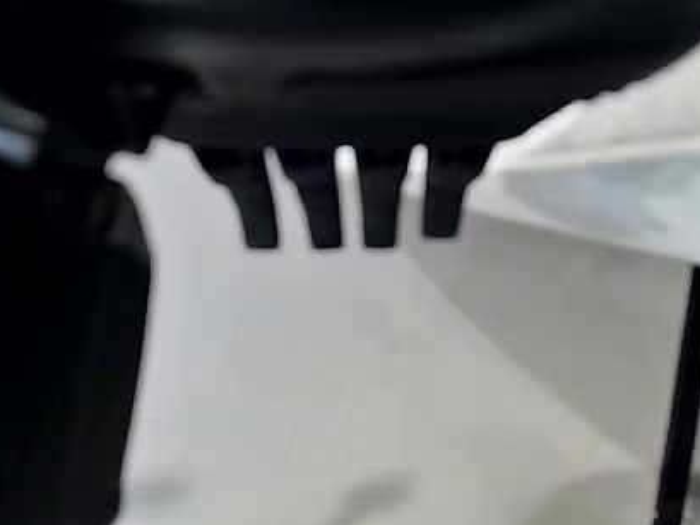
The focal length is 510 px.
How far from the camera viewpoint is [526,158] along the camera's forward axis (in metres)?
0.242

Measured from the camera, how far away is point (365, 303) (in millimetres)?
565

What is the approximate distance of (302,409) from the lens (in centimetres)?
55.3

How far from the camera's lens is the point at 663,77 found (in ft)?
0.672

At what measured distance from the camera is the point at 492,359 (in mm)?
596

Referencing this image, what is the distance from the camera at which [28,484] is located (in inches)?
2.33

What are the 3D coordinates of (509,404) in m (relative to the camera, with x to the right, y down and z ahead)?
(0.187, 0.167, 0.600)

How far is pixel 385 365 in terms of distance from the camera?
1.875 feet

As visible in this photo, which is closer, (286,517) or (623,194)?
(623,194)

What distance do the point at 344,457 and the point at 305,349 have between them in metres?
0.127

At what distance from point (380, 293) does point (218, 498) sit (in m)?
0.271

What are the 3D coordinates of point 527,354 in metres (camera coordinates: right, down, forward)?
(0.211, 0.109, 0.604)

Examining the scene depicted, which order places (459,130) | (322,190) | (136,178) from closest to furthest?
(459,130), (322,190), (136,178)

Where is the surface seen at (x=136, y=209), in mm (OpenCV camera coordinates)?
(-29, -7, 72)

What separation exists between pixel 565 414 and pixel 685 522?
0.701 ft

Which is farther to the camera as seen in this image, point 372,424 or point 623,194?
point 372,424

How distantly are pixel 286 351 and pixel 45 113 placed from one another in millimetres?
501

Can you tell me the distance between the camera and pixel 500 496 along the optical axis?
600 millimetres

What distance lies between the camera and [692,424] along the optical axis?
636 millimetres

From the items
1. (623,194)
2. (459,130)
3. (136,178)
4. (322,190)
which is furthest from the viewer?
(136,178)

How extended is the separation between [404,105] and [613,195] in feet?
0.653

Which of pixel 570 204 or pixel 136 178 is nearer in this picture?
pixel 570 204
